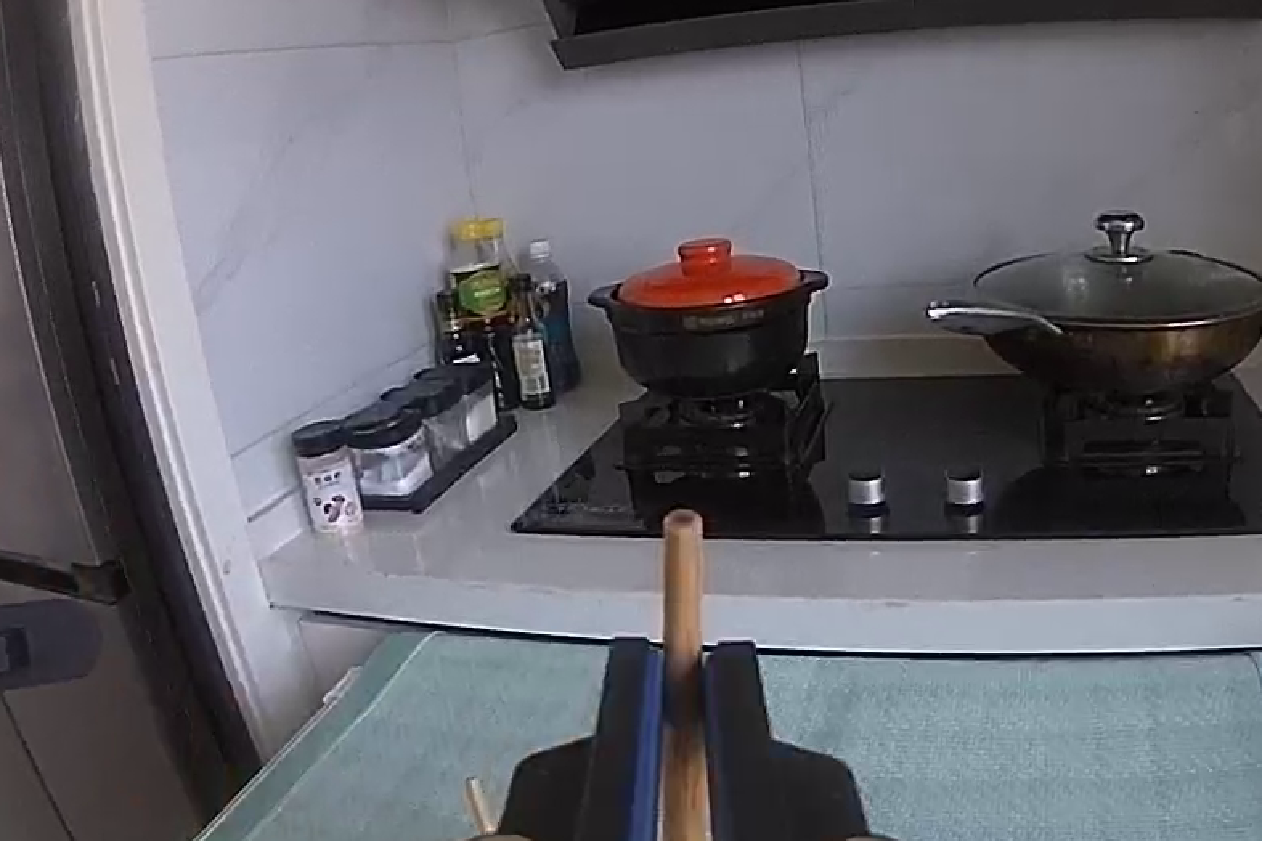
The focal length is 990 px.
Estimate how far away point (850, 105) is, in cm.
119.2
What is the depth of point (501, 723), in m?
0.738
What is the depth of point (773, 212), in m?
1.267
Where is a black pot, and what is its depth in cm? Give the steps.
Location: (740, 347)
Endpoints: (615, 344), (806, 330)
Size in the image = sqrt((806 - 615)**2 + (344 - 330)**2) = 192 px
Actual size ~ 19.9 cm
Depth = focal length * actual size / size in the image = 990 * 19.9 / 192 = 102.6 cm
